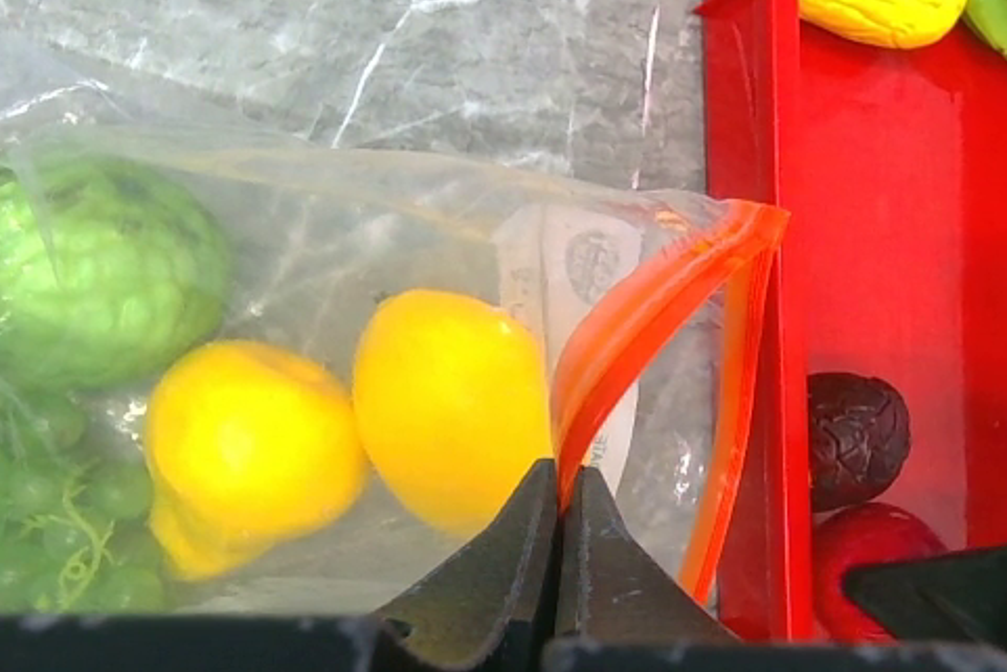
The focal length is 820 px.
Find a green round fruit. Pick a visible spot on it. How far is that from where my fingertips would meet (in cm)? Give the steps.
Where the fingertips would meet: pixel (571, 482), depth ≈ 14.9 cm
Green round fruit: pixel (82, 262), depth ≈ 22.4 cm
Forward = object depth - fingertip depth = 22.4 - 14.9 = 7.5 cm
Right of the fingertips ≈ -13.8 cm
Down from the fingertips ≈ -5.1 cm
Total distance = sqrt(forward^2 + right^2 + down^2) = sqrt(7.5^2 + (-13.8)^2 + (-5.1)^2) = 16.5 cm
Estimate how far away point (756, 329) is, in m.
0.348
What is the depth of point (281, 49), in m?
0.308
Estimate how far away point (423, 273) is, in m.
0.335
